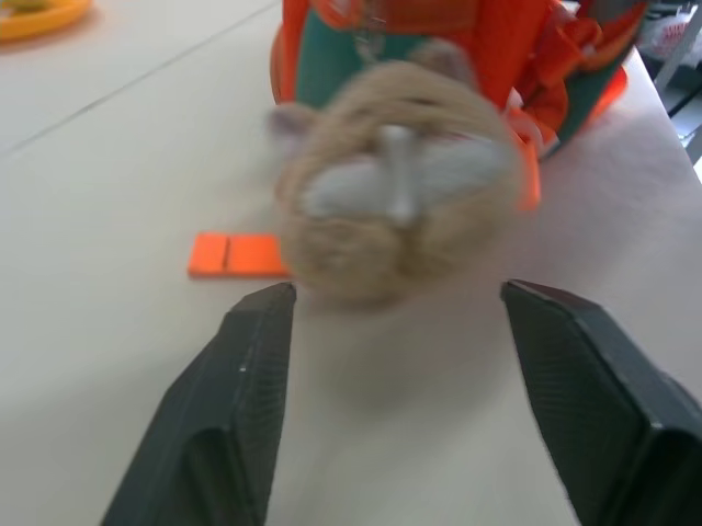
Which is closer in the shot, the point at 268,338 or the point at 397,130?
the point at 268,338

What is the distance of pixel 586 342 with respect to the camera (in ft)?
0.226

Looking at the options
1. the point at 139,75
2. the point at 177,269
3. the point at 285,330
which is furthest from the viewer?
the point at 139,75

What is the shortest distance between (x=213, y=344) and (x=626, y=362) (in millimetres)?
65

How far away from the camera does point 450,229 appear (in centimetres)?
11.4

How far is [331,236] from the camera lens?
4.49 inches

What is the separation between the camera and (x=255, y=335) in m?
0.071

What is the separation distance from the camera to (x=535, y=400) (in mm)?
87

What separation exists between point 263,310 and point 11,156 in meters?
0.216

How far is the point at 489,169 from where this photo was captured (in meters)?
0.114

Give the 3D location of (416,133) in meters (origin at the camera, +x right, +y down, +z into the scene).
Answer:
(0.017, -0.035, 0.114)

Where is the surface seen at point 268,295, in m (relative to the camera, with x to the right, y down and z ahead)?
(-0.017, 0.006, 0.091)

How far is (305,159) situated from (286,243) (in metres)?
0.024

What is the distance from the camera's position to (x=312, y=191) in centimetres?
11.5

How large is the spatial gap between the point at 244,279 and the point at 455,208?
3.35 inches

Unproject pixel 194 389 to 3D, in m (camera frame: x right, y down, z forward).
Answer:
(-0.023, 0.018, 0.063)

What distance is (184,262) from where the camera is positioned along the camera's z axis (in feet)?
0.549

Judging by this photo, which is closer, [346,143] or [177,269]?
[346,143]

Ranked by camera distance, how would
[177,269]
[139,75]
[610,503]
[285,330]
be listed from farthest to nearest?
[139,75]
[177,269]
[285,330]
[610,503]

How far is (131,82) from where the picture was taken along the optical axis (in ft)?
0.902

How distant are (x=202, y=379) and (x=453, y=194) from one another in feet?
0.253

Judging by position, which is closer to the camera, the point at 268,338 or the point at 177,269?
the point at 268,338

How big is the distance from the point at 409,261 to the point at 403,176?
0.075ft
